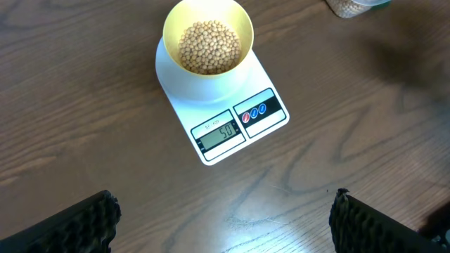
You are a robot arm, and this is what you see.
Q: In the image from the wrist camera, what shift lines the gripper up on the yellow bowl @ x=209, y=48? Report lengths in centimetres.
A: 2.5 cm to the left, 3.0 cm up
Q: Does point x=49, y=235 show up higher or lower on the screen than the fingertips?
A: lower
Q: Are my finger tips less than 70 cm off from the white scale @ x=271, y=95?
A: yes
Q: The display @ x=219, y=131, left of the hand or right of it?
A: left
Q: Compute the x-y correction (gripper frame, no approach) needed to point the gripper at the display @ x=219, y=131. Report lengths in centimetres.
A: 1.1 cm to the left, 8.5 cm down
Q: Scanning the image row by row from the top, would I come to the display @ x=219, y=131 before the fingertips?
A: yes
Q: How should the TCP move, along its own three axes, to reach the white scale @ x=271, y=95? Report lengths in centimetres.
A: 6.8 cm to the right, 3.9 cm down, 26.7 cm forward
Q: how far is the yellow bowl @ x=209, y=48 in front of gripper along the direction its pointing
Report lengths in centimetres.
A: about 27.2 cm
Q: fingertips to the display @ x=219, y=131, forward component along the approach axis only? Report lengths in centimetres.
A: about 23.4 cm
